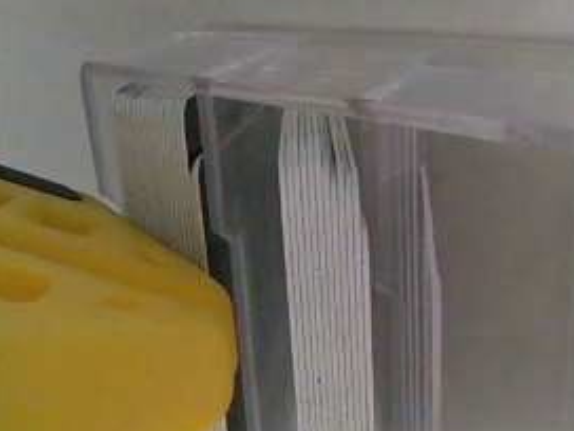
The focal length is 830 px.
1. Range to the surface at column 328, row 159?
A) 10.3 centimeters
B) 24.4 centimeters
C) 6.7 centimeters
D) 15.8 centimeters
A
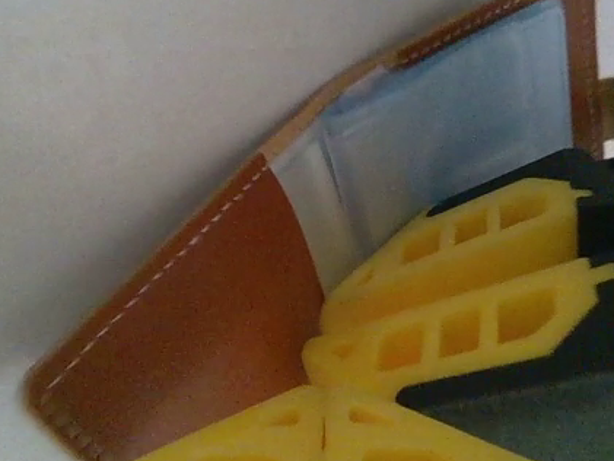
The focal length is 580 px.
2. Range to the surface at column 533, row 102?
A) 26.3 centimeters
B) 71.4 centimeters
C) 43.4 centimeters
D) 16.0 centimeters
D
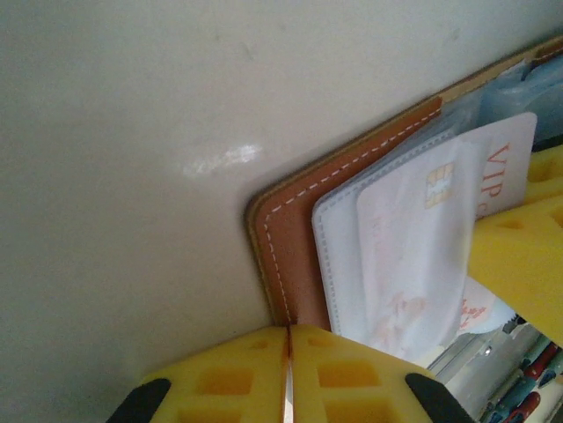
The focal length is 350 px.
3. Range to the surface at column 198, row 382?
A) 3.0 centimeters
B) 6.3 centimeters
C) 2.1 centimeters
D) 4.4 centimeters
B
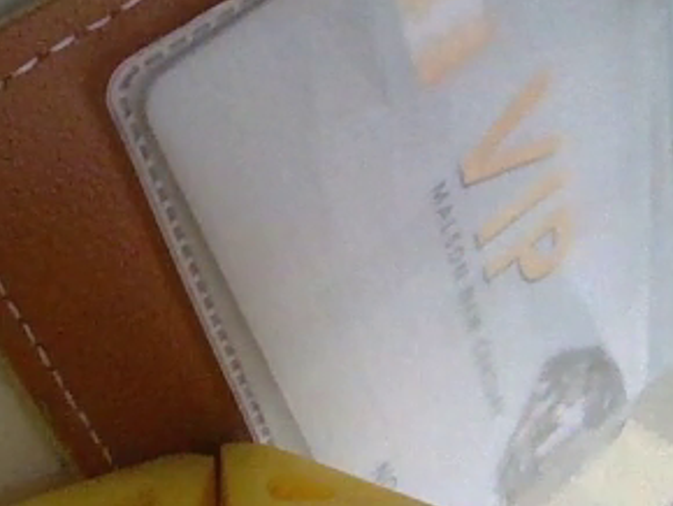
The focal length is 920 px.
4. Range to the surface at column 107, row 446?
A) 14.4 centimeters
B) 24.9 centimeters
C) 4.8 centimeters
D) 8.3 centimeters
D
